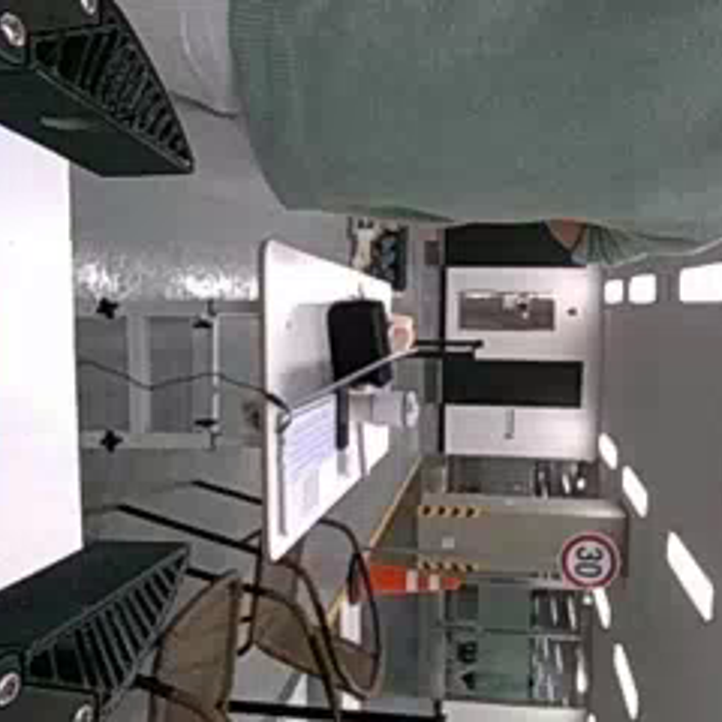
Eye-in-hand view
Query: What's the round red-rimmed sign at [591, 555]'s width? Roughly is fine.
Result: 0.4 m
